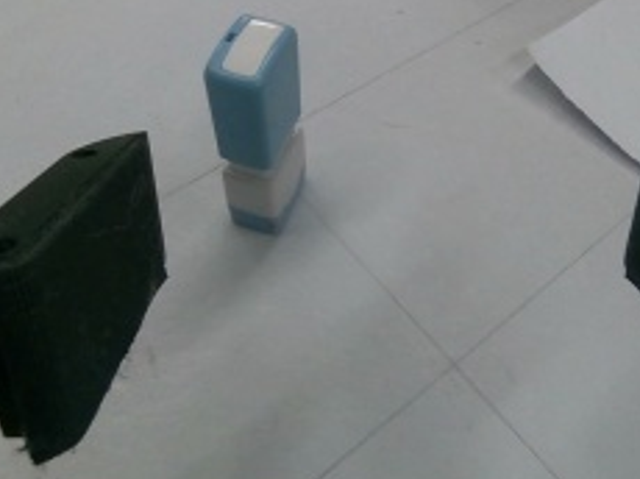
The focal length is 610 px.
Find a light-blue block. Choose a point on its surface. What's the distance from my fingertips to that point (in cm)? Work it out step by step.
Where the fingertips would meet: pixel (383, 199), depth ≈ 10.8 cm
Light-blue block: pixel (251, 71), depth ≈ 12.9 cm
Ahead = object depth − fingertip depth = 12.9 − 10.8 = 2.1 cm
Right of the fingertips ≈ -2.7 cm
Down from the fingertips ≈ -2.8 cm
Total distance = √(ahead² + right² + down²) = √(2.1² + (-2.7)² + (-2.8)²) = 4.4 cm
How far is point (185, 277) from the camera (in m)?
0.167
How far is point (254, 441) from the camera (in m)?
0.146
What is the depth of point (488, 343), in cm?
16.2
